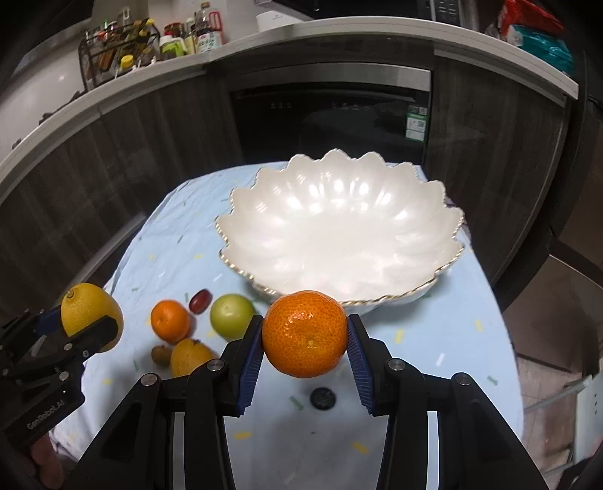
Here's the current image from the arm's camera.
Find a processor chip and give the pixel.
There isn't a processor chip in this view.
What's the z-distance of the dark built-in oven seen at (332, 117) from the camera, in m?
Estimated at 0.497 m.
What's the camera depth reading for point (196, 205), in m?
It's roughly 0.396 m from the lens.
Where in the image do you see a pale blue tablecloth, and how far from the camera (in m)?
(470, 339), 0.181 m
